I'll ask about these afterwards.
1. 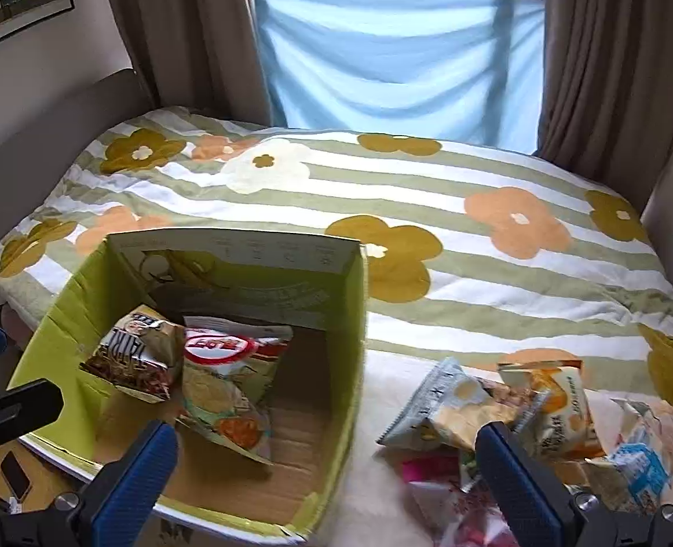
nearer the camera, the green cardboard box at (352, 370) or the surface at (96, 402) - The green cardboard box at (352, 370).
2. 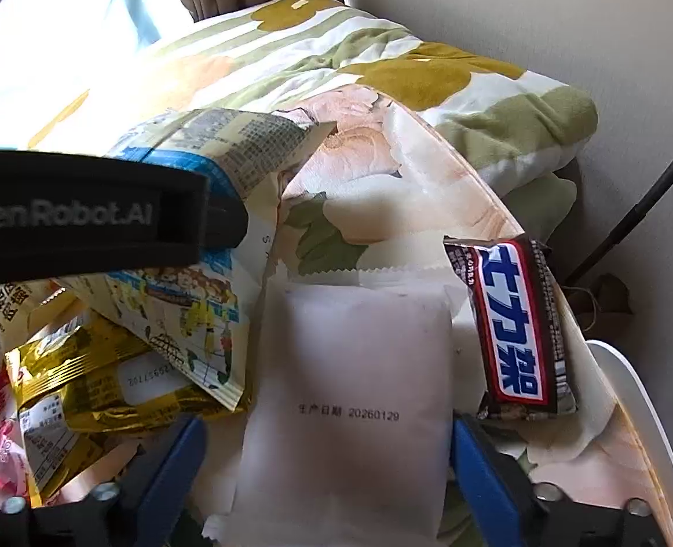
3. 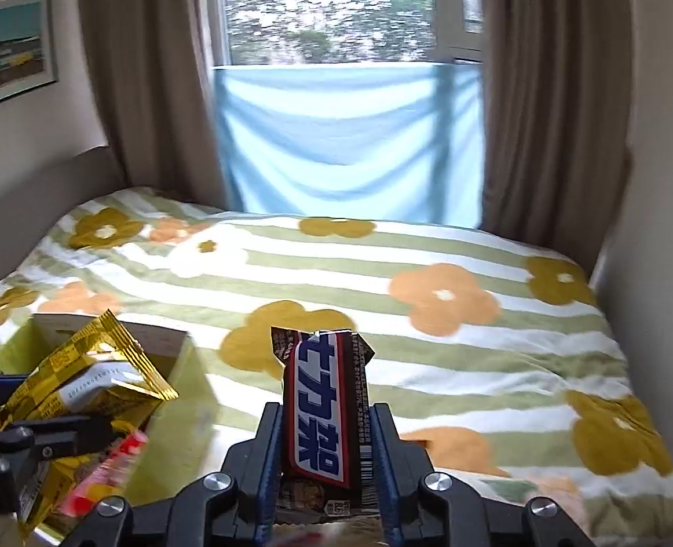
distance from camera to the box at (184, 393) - 12 in.
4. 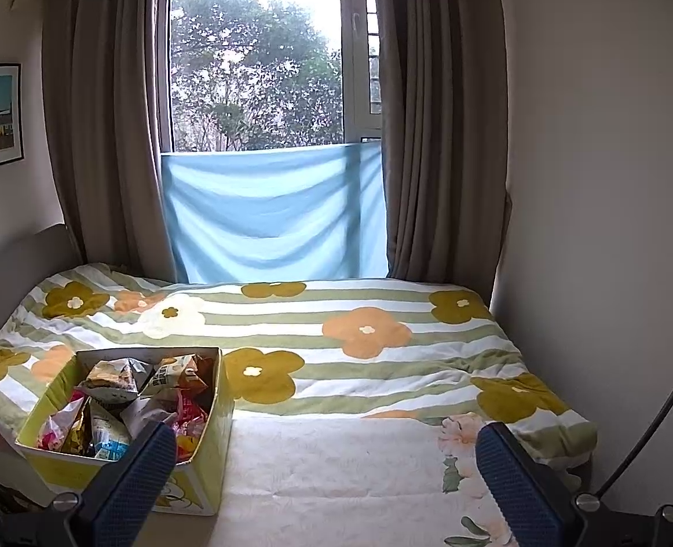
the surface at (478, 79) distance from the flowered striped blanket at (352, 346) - 48 in.
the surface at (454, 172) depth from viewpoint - 57 in.
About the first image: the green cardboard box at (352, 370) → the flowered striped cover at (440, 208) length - 28 in.
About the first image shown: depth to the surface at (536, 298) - 26 in.
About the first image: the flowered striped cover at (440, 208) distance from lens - 34 in.
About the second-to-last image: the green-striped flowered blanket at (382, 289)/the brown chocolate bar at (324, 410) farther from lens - The green-striped flowered blanket.
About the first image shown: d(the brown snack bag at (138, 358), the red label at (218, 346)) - 4 in.
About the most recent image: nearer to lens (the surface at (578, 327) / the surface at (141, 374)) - The surface at (141, 374).
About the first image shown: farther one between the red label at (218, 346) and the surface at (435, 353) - The surface at (435, 353).
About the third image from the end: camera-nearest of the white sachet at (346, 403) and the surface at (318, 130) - The white sachet at (346, 403).
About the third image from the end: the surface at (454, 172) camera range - 6 in.
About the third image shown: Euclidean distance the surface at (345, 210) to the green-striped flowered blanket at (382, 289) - 27 in.
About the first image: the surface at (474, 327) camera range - 24 in.
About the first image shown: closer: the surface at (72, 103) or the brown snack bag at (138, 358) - The brown snack bag at (138, 358).
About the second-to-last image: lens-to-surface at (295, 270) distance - 40 in.
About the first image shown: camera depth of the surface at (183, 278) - 15 in.
